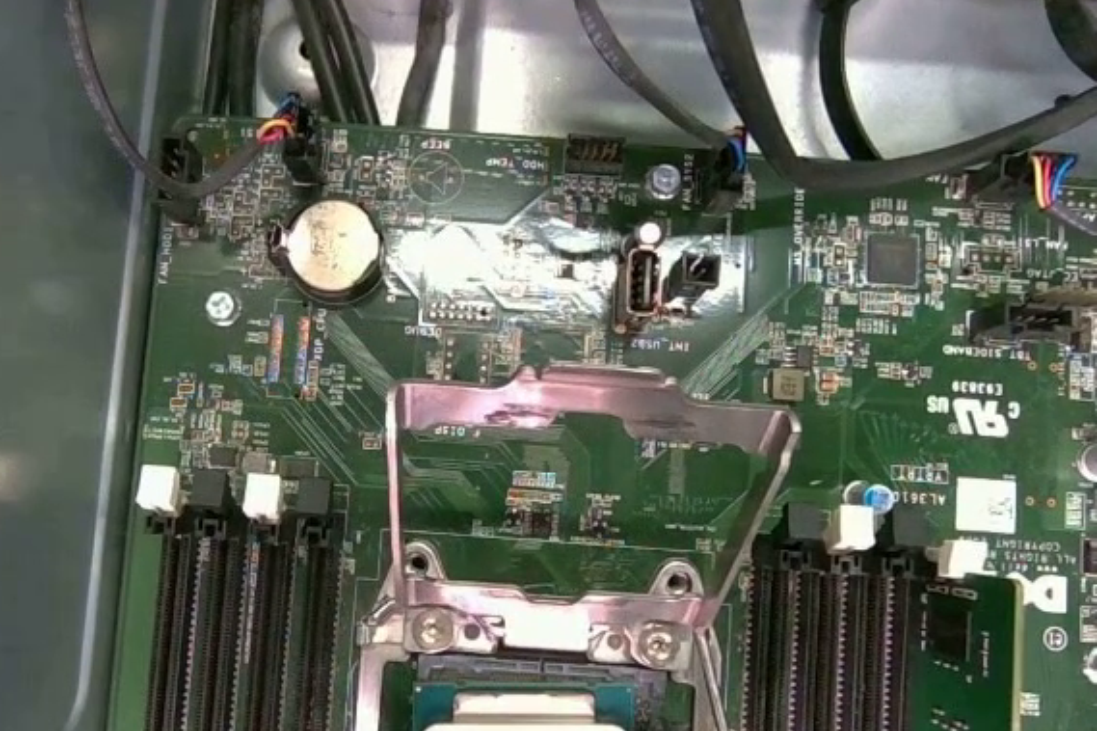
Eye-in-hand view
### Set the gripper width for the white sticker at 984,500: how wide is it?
13 mm.

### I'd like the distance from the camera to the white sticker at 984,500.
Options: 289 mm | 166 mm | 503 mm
166 mm

